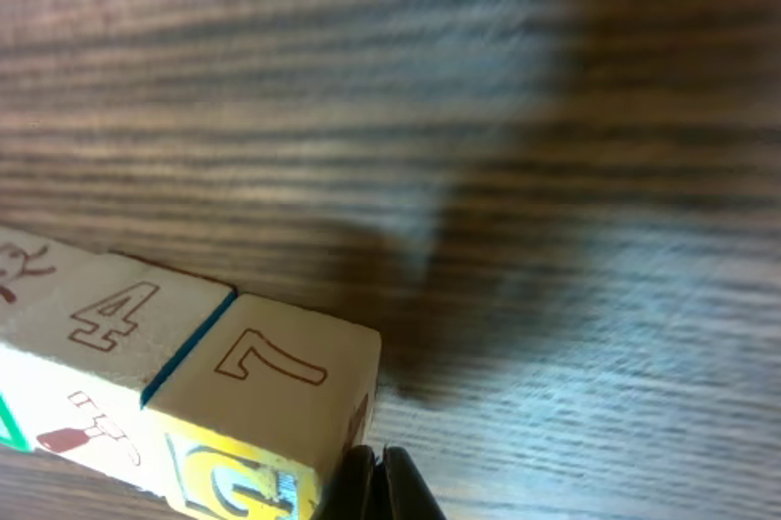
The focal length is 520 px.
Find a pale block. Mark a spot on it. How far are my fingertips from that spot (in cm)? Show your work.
Where the fingertips would meet: pixel (373, 475), depth ≈ 9.5 cm
Pale block: pixel (83, 351), depth ≈ 8.2 cm
Forward = object depth − fingertip depth = 8.2 − 9.5 = -1.3 cm
Right of the fingertips ≈ -4.6 cm
Down from the fingertips ≈ -2.4 cm
Distance = √(forward² + right² + down²) = √((-1.3)² + (-4.6)² + (-2.4)²) = 5.3 cm
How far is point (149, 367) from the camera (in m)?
0.081
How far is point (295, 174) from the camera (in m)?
0.081
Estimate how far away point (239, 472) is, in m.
0.079
